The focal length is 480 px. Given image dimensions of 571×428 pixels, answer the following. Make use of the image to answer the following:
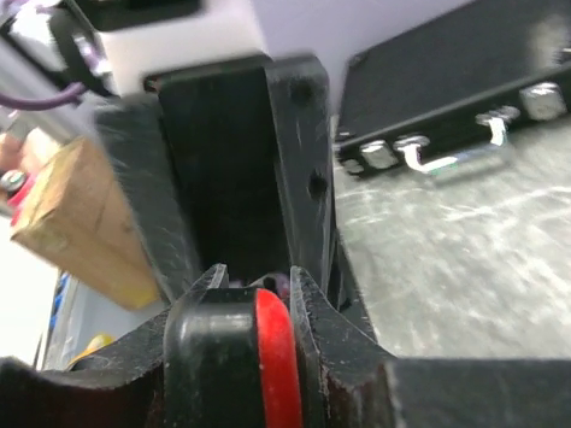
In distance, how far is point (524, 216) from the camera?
1.497ft

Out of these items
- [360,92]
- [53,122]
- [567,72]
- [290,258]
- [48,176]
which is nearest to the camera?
[290,258]

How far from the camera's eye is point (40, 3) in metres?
0.417

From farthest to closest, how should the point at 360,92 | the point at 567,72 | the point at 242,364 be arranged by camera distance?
the point at 360,92 → the point at 567,72 → the point at 242,364

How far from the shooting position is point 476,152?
52.8 centimetres

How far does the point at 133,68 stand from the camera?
7.01 inches

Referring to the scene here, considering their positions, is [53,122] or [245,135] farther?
[53,122]

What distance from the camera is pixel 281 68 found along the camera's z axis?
0.541 feet

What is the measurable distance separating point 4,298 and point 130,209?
289.2cm

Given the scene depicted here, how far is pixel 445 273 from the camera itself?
471 millimetres

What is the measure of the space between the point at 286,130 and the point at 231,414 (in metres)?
0.112

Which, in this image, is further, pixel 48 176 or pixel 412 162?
pixel 48 176

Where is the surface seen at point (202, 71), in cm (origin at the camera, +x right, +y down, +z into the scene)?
(-3.0, -5.1, 17.0)

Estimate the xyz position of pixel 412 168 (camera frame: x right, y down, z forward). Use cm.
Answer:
(15.5, -5.6, 58.4)

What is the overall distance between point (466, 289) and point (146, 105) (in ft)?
1.228

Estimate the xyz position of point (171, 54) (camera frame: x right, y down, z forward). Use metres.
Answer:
(-0.043, -0.060, 0.178)

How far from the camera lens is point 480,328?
1.369 ft

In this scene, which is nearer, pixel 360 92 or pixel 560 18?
pixel 560 18

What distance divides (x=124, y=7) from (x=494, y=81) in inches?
17.41

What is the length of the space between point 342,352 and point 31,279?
3054mm

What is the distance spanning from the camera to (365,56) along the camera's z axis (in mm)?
689

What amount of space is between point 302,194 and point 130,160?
62 millimetres

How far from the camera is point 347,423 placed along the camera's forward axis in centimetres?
4.7
